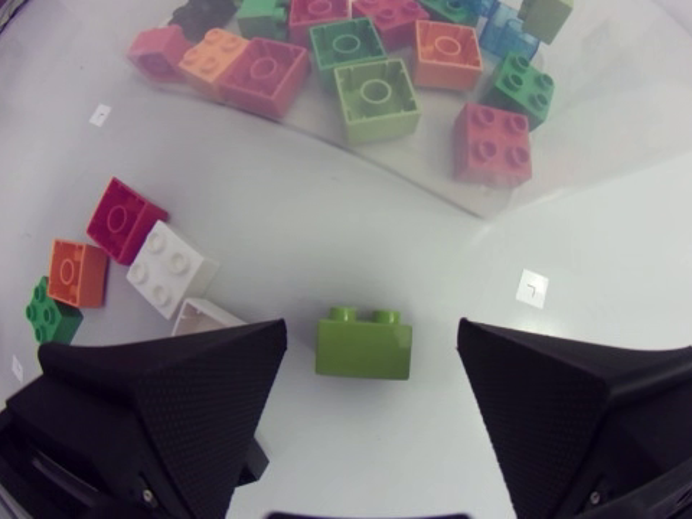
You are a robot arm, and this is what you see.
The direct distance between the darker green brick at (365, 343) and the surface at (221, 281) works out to 7.5 centimeters.
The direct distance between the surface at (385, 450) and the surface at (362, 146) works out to 13.3 centimeters.
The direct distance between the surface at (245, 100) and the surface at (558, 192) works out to 13.2 centimeters.
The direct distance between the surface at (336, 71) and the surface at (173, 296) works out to 10.5 centimeters.
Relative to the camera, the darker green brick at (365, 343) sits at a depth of 10.6 centimeters.
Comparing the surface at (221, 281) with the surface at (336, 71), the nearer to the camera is the surface at (336, 71).
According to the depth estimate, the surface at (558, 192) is 8.3 centimeters from the camera.
